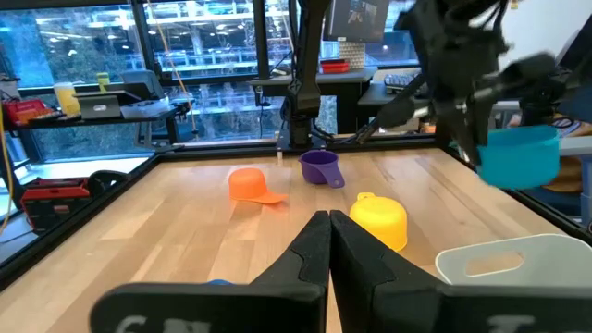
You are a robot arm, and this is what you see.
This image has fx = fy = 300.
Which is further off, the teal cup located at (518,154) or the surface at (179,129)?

surface at (179,129)

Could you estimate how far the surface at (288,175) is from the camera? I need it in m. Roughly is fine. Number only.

0.6

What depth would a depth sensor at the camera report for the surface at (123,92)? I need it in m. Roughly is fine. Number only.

2.0

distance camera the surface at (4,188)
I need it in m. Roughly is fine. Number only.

2.9

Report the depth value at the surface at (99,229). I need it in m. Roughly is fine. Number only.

0.5

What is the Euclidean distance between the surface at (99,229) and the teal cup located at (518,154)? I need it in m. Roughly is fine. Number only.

0.6

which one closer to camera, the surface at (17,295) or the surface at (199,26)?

surface at (17,295)

